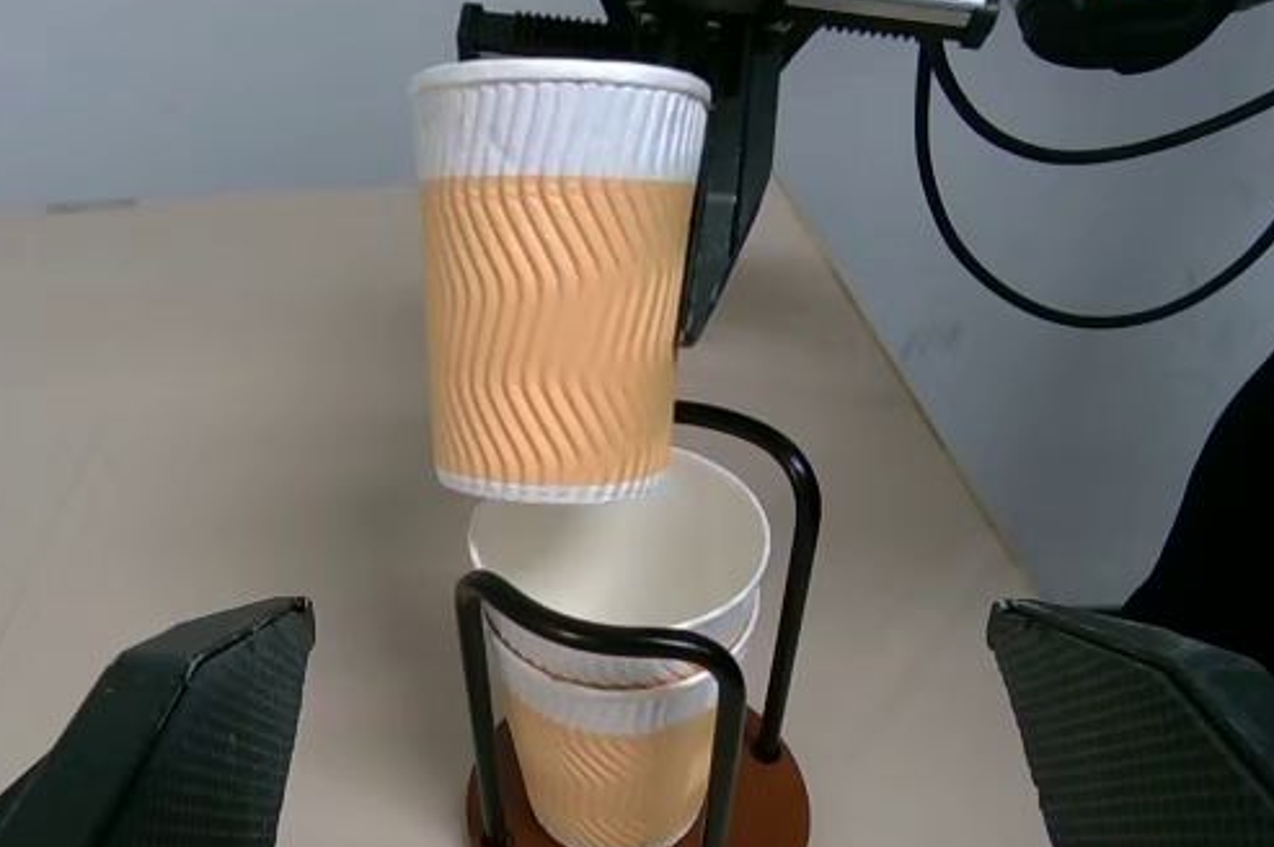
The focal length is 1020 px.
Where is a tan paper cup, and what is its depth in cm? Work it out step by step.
Position in the image: (556, 166)
Endpoints: (559, 60), (559, 502)
Apparent size = 502 - 60 = 442 px
Actual size: about 8.5 cm
Distance from the camera = focal length * actual size / apparent size = 1020 * 8.5 / 442 = 19.6 cm
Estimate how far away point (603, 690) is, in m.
0.234
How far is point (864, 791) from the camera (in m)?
0.325
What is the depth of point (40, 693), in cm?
37.6
